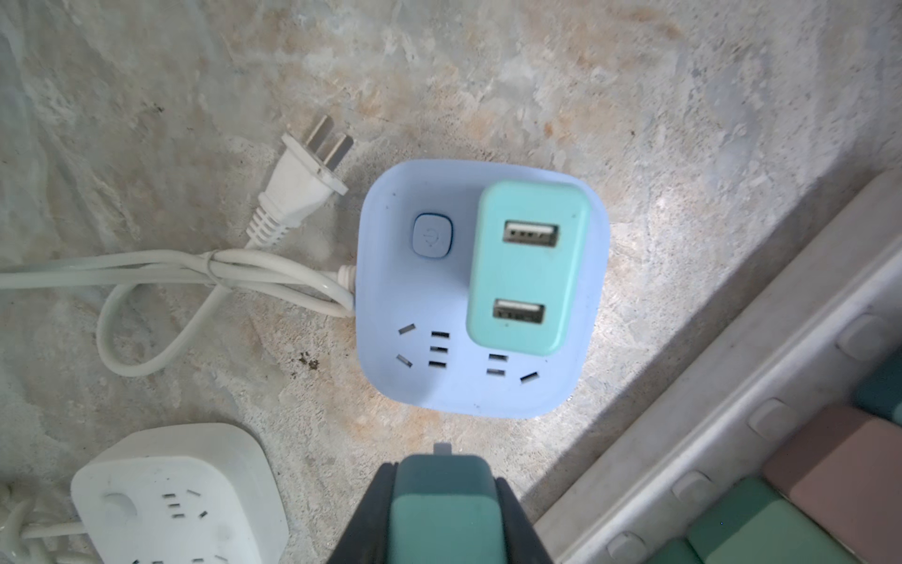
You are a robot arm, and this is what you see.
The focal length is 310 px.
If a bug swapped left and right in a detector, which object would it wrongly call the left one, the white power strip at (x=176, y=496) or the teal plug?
the teal plug

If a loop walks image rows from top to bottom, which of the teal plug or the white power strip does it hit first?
the teal plug

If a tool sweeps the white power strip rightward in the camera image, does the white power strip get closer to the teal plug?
yes

